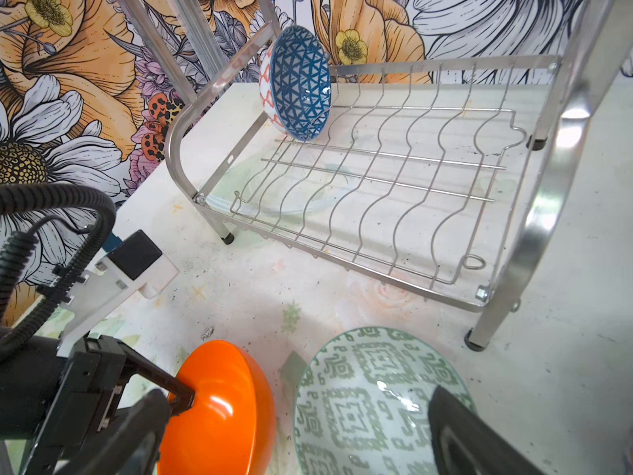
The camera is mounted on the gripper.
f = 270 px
In the depth comparison of pixel (234,288) and pixel (23,427), the closer one is pixel (23,427).
In camera coordinates, pixel (430,199) has a depth of 12.5in.
From where the picture was taken, pixel (35,441) is about 5.3in away.
